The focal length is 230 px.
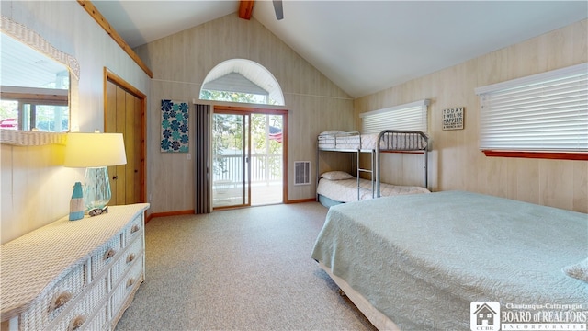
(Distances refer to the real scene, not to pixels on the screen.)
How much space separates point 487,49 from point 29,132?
4.32m

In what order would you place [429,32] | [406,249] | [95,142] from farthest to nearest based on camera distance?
[429,32], [95,142], [406,249]

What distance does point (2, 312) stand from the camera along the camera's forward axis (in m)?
0.71

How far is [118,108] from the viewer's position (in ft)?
9.57

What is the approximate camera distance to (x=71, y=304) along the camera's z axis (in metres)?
1.09

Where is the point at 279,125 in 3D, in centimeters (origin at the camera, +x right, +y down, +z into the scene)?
(-43, -122, 711)

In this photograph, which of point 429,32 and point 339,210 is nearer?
point 339,210

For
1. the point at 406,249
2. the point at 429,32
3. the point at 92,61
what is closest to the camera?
the point at 406,249

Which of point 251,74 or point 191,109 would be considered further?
point 251,74

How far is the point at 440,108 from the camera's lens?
350 centimetres

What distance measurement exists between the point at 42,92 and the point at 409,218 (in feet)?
8.67

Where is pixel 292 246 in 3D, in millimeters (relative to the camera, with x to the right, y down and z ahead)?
(-17, 1003, 2875)

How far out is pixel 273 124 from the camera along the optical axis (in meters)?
7.18

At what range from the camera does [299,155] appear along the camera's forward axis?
16.7ft

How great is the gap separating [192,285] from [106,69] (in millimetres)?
2329

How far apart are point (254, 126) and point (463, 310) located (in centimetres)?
645

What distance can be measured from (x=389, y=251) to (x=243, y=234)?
232 centimetres

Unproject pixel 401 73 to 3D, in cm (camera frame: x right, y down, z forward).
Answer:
(182, -157, 395)

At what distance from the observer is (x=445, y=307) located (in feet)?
3.44

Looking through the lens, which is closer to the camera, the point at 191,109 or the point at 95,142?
the point at 95,142

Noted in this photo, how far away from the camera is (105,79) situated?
7.87 ft

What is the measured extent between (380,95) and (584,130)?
9.56 feet

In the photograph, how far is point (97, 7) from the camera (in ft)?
8.46
